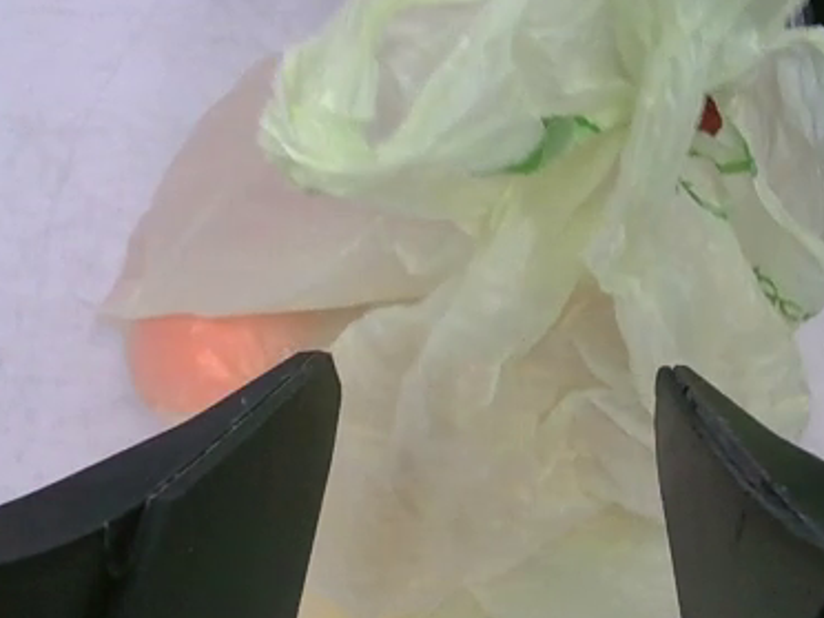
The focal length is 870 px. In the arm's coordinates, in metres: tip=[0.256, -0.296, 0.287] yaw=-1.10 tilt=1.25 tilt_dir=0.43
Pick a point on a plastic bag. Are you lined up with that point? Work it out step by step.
Plastic bag: at (508, 346)
Spot straight below the gripper: (455, 489)
Gap right in the image ≈ 0.012 m
Gap up in the image ≈ 0.034 m
Image right, in the arm's axes = (cos(yaw), sin(yaw)) = (cos(-1.10), sin(-1.10)) = (0.454, -0.891)
Image up, in the arm's axes = (-sin(yaw), cos(yaw)) = (0.891, 0.454)
Move = gap right × image right + gap up × image up = 0.012 × (0.454, -0.891) + 0.034 × (0.891, 0.454) = (0.036, 0.005) m
Target = tip + move = (0.256, -0.296) + (0.036, 0.005) = (0.292, -0.291) m
Length of the move = √(0.036² + 0.005²) = 0.036 m
Lined up (within 0.02 m)? 0.036 ≥ 0.02, so no
